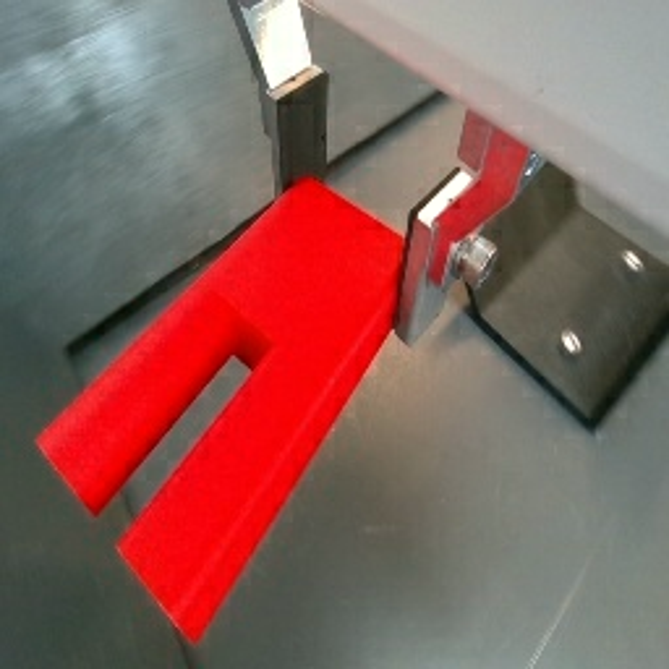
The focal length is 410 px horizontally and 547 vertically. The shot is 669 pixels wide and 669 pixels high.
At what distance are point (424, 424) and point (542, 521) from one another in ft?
0.21

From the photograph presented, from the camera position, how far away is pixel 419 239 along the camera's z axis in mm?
112

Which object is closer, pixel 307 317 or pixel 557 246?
pixel 307 317

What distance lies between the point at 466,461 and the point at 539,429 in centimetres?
4.5

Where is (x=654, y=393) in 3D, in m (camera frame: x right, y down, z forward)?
(0.186, 0.024, 0.230)

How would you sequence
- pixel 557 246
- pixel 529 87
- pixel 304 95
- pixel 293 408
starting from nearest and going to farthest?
pixel 529 87, pixel 293 408, pixel 304 95, pixel 557 246

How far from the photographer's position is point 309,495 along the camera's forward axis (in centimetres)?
20.6

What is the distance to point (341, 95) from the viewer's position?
1.063ft

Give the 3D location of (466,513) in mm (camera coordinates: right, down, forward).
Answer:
(69, 65, 200)

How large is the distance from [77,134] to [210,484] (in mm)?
226

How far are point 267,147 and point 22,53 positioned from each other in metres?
0.15

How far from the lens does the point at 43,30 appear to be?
0.776 feet

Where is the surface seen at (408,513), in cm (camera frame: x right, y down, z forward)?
(4.0, 6.5, 20.1)

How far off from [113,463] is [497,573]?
16.8 centimetres

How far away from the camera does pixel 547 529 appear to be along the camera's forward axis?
0.20 m

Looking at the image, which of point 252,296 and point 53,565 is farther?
point 53,565

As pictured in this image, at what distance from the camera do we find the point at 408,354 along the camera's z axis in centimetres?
24.5

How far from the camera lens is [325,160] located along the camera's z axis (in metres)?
0.16

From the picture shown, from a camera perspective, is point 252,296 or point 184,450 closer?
point 252,296

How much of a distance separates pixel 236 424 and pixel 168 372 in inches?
0.89

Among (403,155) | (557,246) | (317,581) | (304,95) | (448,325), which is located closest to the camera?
(304,95)

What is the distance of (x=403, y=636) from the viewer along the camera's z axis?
0.578 ft

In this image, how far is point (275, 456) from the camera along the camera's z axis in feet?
0.33
